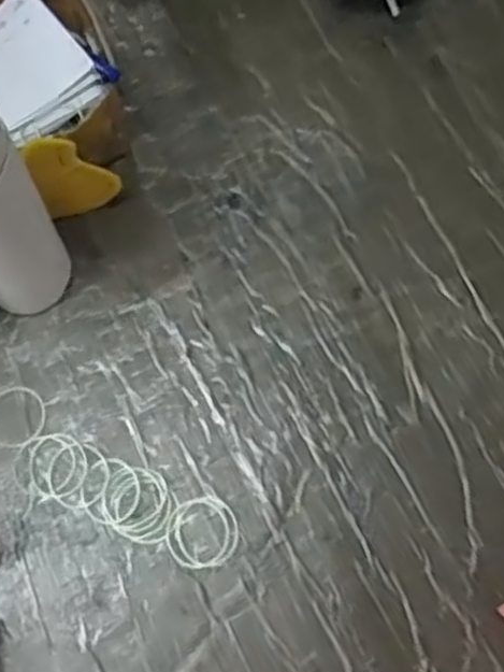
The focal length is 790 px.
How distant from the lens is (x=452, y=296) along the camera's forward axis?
1.893 ft

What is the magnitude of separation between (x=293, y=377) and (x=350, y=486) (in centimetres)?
7.9

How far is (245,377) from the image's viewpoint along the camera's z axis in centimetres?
55.6

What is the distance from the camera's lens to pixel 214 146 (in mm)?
598

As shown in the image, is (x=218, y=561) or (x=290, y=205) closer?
(x=218, y=561)

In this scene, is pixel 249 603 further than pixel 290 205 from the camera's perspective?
No

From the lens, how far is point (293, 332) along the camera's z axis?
0.566m

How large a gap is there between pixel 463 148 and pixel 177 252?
0.232 metres

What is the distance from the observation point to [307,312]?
1.867 ft

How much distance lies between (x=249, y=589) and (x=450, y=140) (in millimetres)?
355

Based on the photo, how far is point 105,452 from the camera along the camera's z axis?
1.772 feet

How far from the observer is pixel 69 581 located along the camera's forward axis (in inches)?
20.54

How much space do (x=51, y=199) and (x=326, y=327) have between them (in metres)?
0.212

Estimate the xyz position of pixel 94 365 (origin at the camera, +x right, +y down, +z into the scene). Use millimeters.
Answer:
(-111, 20, 552)

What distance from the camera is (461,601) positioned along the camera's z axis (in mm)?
530

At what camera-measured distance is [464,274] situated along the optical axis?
22.94 inches

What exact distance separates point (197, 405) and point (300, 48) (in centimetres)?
29.8

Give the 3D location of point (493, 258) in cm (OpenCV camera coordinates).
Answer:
(17.4, -5.8, 58.6)

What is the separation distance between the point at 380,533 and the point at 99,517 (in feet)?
0.601

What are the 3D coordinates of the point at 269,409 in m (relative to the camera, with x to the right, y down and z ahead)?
(0.011, 0.049, 0.552)
